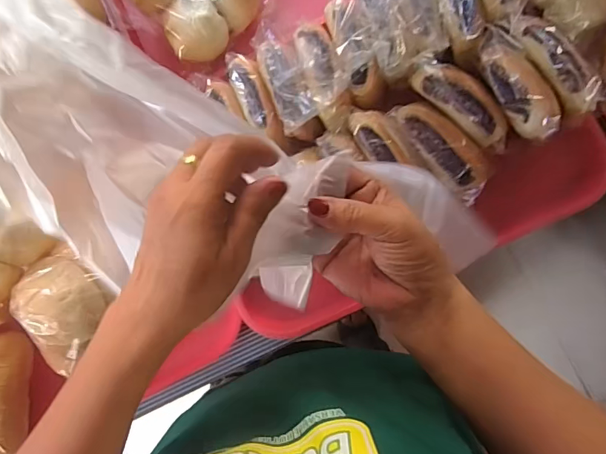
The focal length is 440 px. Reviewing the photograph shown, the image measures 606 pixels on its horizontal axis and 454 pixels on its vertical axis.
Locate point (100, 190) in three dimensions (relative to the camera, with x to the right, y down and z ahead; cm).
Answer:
(-16.4, -2.9, 33.2)

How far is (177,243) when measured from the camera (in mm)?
233

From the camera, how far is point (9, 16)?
26.4 cm

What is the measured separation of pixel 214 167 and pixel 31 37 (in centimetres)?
16.4

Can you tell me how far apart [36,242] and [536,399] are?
0.418m

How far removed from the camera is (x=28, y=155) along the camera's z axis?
0.311 m

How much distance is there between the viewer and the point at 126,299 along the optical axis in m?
0.249

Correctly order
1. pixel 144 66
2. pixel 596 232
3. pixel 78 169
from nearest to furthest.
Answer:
pixel 144 66, pixel 78 169, pixel 596 232

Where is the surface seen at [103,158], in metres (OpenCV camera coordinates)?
(-0.158, -0.053, 0.327)

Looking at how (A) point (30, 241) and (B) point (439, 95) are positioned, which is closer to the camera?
(A) point (30, 241)

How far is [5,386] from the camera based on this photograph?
421 millimetres

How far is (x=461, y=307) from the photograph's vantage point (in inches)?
12.11

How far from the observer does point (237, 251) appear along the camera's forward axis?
0.827 feet

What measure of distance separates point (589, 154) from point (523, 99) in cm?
11.8

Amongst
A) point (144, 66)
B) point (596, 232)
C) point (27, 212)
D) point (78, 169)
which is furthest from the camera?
point (596, 232)

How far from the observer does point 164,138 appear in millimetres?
367

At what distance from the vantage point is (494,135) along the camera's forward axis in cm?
46.4

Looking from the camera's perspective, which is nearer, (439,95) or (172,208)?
(172,208)

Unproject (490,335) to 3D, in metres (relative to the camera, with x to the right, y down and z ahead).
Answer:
(0.121, 0.073, 0.307)

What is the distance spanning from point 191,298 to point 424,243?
0.514 ft

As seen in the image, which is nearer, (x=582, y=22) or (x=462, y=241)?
(x=462, y=241)

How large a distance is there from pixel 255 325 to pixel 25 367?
0.867 ft

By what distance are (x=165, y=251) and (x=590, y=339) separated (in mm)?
1269
